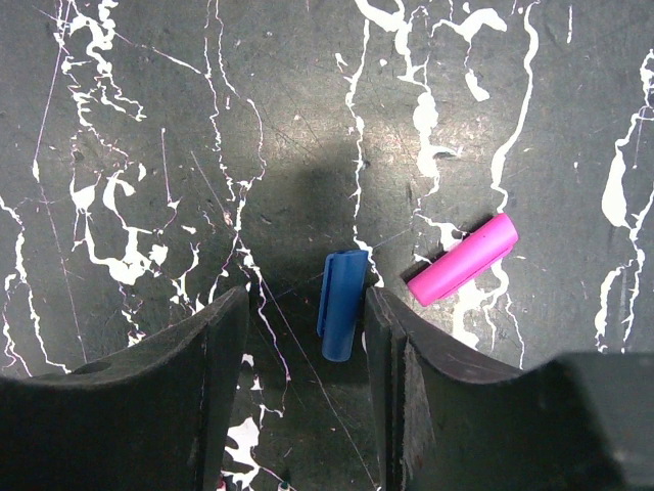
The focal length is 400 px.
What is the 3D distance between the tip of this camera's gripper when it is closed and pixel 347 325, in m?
0.019

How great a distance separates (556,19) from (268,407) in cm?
17.6

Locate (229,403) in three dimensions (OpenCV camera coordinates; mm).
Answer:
(-28, 44, 114)

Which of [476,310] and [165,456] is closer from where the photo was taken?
[165,456]

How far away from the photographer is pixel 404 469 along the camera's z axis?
0.283 feet

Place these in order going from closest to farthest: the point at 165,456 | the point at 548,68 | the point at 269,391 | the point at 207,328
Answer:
the point at 165,456 → the point at 207,328 → the point at 548,68 → the point at 269,391

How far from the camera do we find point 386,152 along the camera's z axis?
143mm

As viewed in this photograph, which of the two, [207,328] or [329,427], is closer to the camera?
[207,328]

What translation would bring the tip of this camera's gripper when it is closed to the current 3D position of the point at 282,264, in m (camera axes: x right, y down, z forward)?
(-0.009, -0.011, 0.001)

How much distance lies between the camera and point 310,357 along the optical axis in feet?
0.516

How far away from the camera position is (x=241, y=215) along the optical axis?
5.81 inches

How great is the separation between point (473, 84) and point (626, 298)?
0.099 meters

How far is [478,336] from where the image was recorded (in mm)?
155

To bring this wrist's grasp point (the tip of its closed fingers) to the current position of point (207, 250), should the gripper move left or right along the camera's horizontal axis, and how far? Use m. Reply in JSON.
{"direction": "left", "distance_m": 0.037}

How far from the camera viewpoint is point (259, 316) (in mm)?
155

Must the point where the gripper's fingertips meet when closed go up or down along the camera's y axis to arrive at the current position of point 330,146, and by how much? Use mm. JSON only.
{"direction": "up", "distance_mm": 53}

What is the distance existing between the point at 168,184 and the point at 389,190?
3.17 inches

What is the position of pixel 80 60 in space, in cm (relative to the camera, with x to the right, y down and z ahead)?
(-8.6, -6.6, 13.9)

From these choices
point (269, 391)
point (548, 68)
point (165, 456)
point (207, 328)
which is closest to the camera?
point (165, 456)

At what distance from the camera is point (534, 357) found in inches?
6.14

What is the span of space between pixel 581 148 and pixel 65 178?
18.7cm

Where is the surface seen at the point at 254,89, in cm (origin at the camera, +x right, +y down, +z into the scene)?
(-2.5, -5.6, 13.9)

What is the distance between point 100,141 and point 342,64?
0.297ft

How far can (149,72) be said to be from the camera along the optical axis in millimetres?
139

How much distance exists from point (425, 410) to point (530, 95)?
11.9 cm

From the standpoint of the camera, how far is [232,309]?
0.387ft

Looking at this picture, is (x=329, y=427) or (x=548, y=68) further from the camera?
(x=329, y=427)
